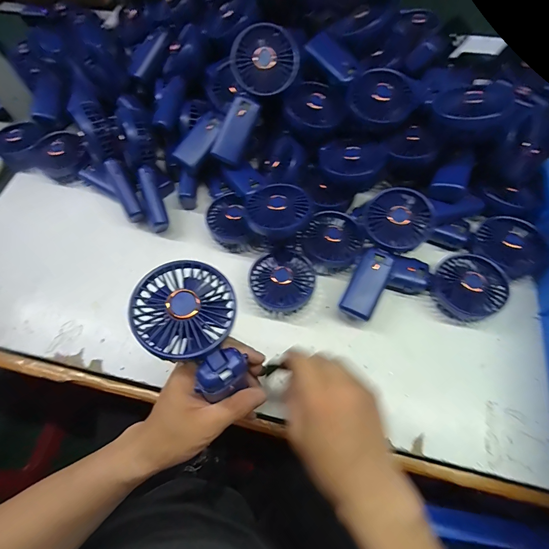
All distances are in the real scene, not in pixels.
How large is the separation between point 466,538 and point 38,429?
112.4cm

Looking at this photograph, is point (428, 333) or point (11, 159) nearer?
point (428, 333)

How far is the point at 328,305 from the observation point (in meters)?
0.446

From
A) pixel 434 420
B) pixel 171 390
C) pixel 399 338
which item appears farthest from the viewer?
pixel 399 338

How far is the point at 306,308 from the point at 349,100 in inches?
11.31

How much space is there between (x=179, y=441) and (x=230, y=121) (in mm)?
401

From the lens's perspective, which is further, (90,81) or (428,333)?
(90,81)

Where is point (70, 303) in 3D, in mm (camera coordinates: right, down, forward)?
(-292, 41, 464)

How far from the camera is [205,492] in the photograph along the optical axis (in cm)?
44.5

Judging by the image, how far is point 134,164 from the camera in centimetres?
47.6

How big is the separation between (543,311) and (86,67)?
0.765m

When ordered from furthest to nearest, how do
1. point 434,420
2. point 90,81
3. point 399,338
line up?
point 90,81, point 399,338, point 434,420

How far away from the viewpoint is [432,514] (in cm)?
48.5

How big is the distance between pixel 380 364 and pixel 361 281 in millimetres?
109

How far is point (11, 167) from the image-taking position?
0.569m

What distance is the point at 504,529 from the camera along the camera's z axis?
48.4 cm

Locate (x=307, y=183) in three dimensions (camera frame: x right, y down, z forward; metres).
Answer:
(0.051, -0.139, 0.495)

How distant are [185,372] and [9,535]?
211 millimetres

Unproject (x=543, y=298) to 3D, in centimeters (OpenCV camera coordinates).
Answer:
(34.8, 3.1, 42.0)

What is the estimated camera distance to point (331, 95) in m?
0.458

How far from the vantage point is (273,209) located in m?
0.409

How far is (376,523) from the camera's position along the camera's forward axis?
24.2 centimetres
